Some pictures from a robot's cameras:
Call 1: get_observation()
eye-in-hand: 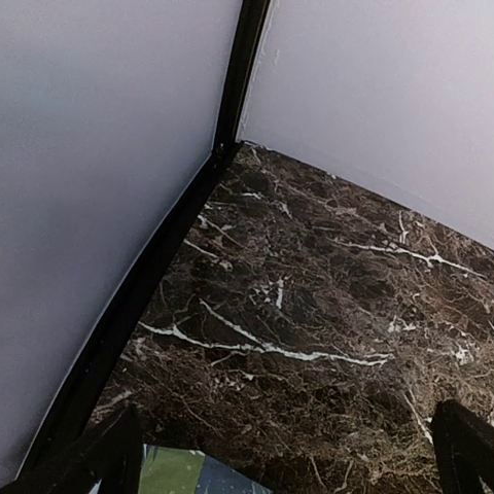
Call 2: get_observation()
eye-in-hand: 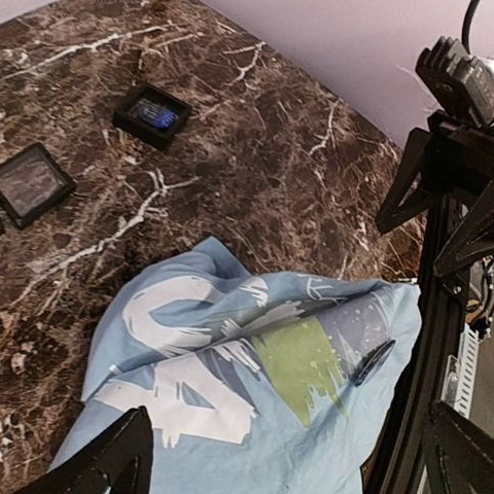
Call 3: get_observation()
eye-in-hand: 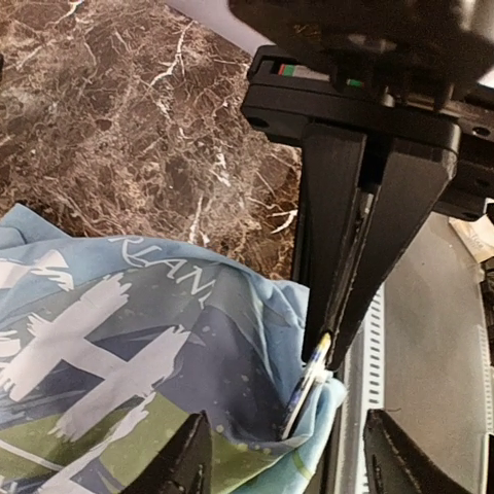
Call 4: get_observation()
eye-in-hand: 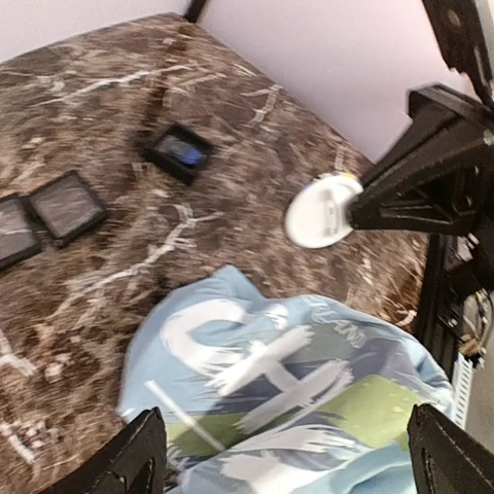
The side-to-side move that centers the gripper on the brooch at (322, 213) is 0.02 metres to the right.
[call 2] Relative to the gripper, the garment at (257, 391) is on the left.
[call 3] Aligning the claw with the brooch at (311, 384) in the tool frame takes 0.01 metres to the right and 0.01 metres up.
